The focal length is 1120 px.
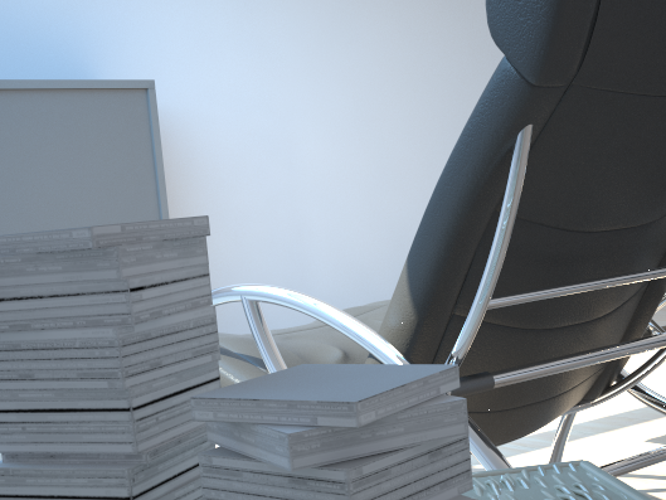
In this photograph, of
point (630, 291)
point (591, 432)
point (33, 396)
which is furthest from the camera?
point (591, 432)

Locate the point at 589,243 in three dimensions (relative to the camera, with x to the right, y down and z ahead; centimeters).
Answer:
(41, -1, 182)

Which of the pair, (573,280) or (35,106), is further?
(35,106)

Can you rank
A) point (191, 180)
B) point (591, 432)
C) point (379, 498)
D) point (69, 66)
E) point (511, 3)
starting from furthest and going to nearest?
point (191, 180) → point (69, 66) → point (591, 432) → point (511, 3) → point (379, 498)

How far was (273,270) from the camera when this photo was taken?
19.7 feet

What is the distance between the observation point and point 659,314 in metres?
6.48

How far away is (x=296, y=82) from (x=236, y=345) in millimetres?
3942

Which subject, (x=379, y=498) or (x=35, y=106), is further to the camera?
(x=35, y=106)

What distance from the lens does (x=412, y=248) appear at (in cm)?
174

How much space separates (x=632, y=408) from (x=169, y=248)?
10.8 feet

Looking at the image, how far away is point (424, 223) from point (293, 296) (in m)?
0.32

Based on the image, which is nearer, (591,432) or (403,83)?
(591,432)

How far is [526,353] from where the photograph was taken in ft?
6.29

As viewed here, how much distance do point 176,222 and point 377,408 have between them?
10.1 inches

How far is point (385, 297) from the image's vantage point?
21.2 ft

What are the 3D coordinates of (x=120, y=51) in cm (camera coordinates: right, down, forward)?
(-104, -97, 548)

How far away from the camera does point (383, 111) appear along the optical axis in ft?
21.3

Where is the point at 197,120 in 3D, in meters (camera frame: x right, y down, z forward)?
(-0.70, -0.66, 5.74)

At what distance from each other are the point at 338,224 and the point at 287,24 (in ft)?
3.67

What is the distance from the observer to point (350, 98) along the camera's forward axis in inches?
250

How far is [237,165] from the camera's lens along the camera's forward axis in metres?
5.88

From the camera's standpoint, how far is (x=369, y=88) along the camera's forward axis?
6.43m

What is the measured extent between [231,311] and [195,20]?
150 cm
